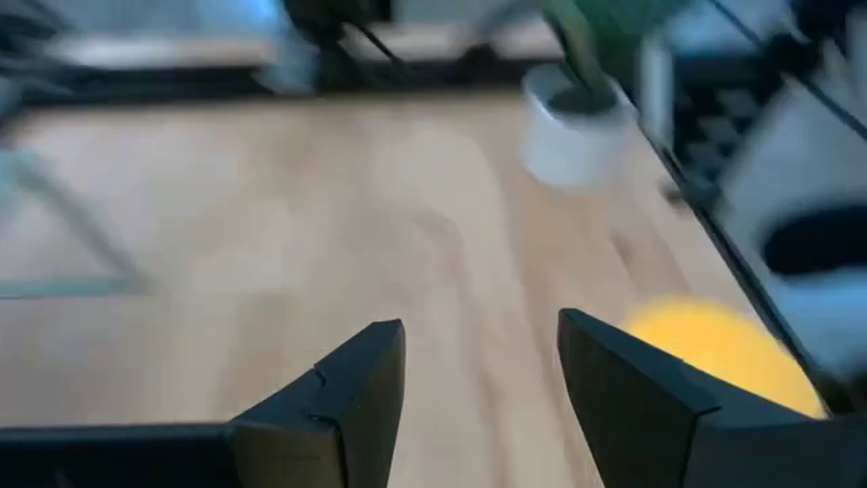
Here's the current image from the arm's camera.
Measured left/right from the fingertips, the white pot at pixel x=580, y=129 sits 11.7 cm to the right.
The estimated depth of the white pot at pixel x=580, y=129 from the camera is 39.1 cm.
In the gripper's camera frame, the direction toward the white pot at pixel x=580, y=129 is up.
